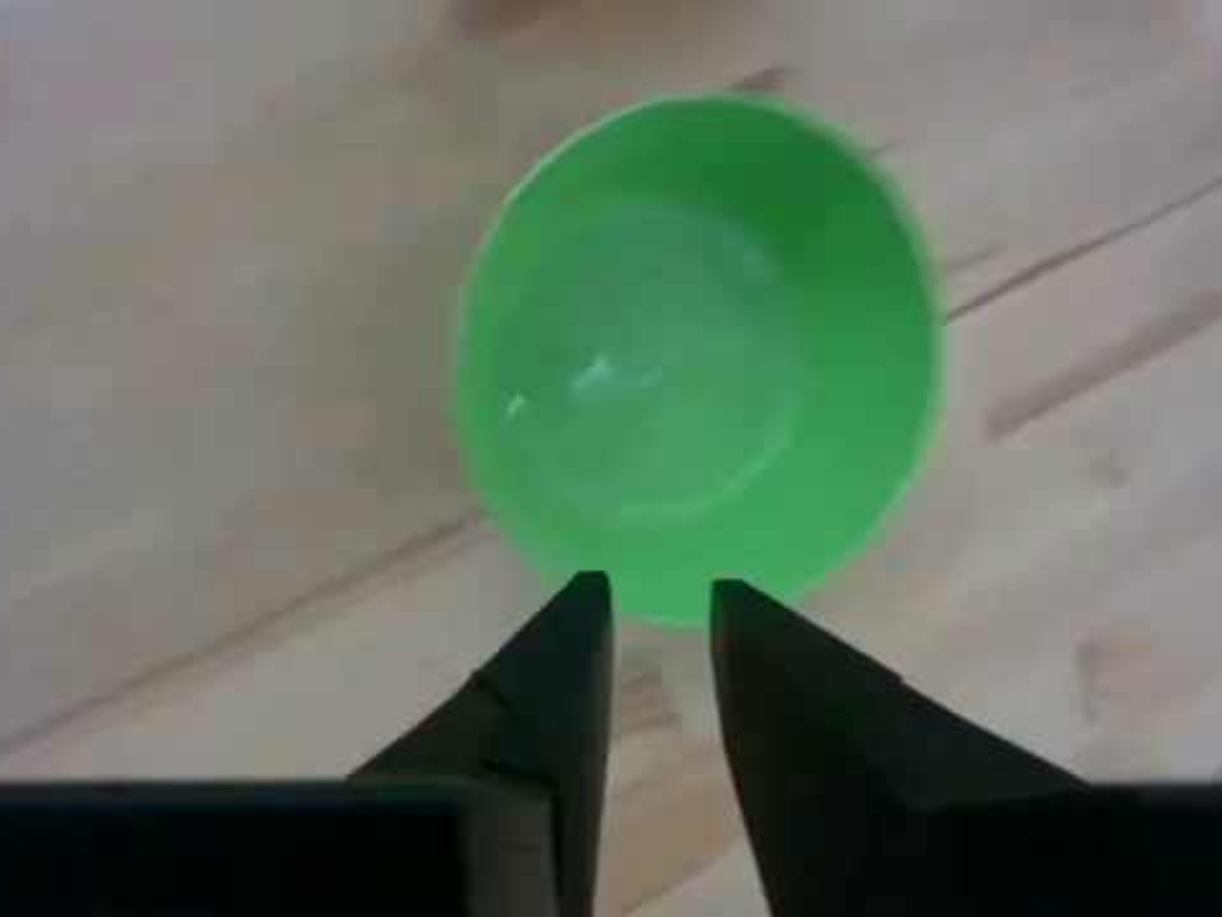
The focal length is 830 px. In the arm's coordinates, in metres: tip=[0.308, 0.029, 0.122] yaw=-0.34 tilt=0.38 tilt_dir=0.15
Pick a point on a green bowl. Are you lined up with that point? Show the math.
Green bowl: pixel (701, 352)
Going straight down, the gripper lands at: (492, 474)
Offset right in the picture ≈ 0.060 m
Offset up in the picture ≈ 0.029 m
Picture right, in the arm's axes = (cos(yaw), sin(yaw)) = (cos(-0.34), sin(-0.34)) = (0.943, -0.333)
Picture up, in the arm's axes = (-sin(yaw), cos(yaw)) = (0.333, 0.943)
Move = offset right × picture right + offset up × picture up = 0.060 × (0.943, -0.333) + 0.029 × (0.333, 0.943) = (0.066, 0.007) m
Target = tip + move = (0.308, 0.029) + (0.066, 0.007) = (0.374, 0.036) m
Distance to move = √(0.066² + 0.007²) = 0.066 m
Lined up (within 0.02 m)? 0.066 ≥ 0.02, so no
